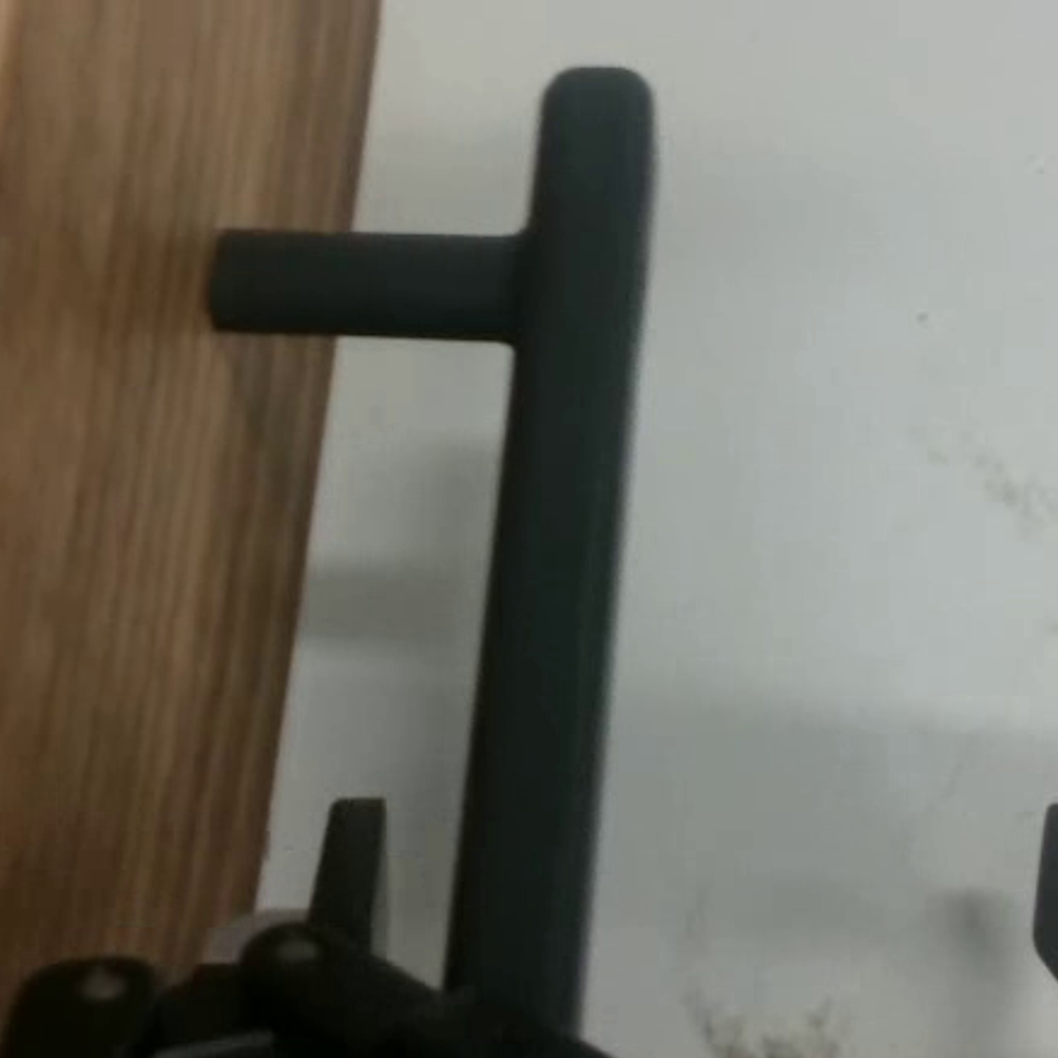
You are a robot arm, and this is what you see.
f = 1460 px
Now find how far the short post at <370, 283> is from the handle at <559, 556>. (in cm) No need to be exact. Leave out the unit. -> 5
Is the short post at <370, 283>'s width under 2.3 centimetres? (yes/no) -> Yes
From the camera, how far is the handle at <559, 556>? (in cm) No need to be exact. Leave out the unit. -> 15
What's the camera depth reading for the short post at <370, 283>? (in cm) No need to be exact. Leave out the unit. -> 18
